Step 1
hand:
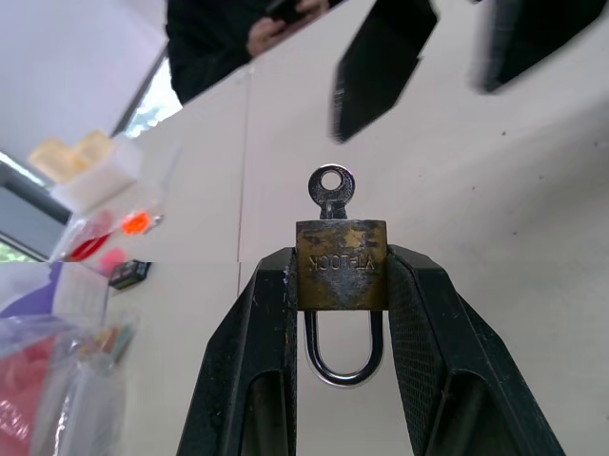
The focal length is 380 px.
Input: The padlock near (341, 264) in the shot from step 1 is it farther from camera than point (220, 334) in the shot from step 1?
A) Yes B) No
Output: A
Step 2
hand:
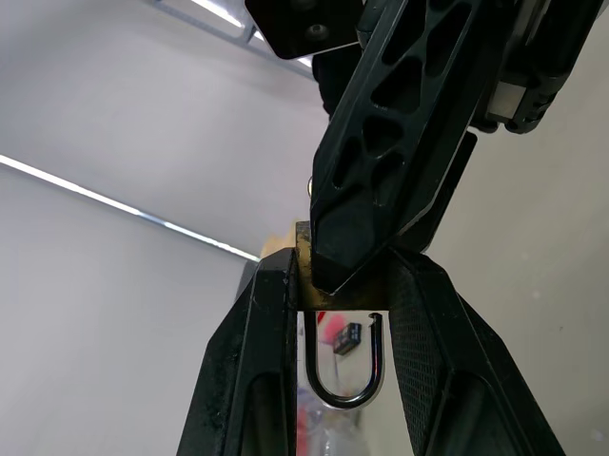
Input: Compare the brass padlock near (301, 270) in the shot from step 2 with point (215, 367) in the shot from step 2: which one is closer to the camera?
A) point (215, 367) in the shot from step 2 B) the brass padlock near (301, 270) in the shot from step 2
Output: A
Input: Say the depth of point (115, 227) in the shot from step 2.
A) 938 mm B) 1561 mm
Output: A
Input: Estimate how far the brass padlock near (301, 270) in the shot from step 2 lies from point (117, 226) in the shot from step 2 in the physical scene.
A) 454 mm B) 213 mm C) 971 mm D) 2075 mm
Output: C
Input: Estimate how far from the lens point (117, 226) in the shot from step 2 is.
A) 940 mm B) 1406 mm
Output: A
